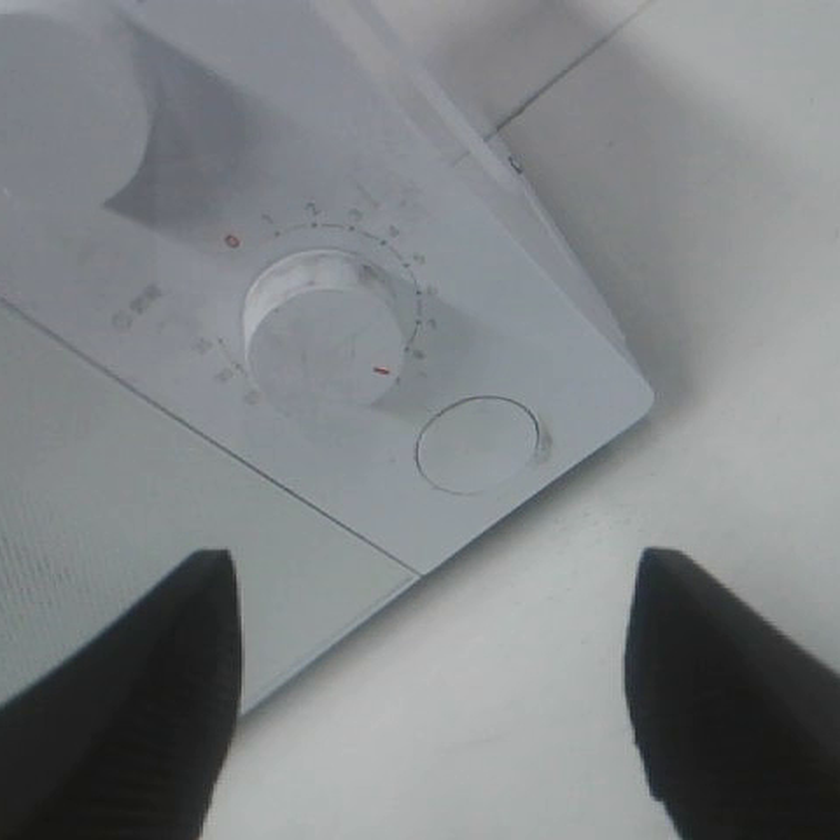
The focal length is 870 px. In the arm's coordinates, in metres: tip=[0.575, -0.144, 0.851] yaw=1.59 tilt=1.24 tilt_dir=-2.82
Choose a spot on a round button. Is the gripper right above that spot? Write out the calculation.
Round button: at (476, 443)
Going straight down, the gripper lands at: (770, 822)
Gap right in the image ≈ -0.038 m
Gap up in the image ≈ 0.096 m
Image right, in the arm's axes = (cos(yaw), sin(yaw)) = (cos(1.59), sin(1.59)) = (-0.019, 1.000)
Image up, in the arm's axes = (-sin(yaw), cos(yaw)) = (-1.000, -0.019)
Move = gap right * image right + gap up * image up = -0.038 * (-0.019, 1.000) + 0.096 * (-1.000, -0.019) = (-0.095, -0.040) m
Target = tip + move = (0.575, -0.144) + (-0.095, -0.040) = (0.480, -0.184) m
Length of the move = sqrt((-0.095)^2 + (-0.040)^2) = 0.103 m
Lined up (within 0.02 m)? 0.103 >= 0.02, so no
